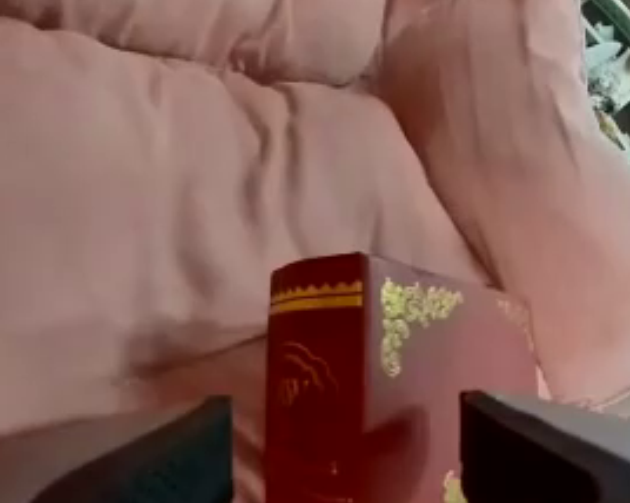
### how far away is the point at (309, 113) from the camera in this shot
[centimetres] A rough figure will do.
About 26 centimetres.

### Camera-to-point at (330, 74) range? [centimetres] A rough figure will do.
About 30 centimetres.

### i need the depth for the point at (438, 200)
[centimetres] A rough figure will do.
About 28 centimetres from the camera.

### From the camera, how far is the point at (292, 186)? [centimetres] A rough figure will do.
23 centimetres.

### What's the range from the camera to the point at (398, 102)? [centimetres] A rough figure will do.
31 centimetres from the camera.

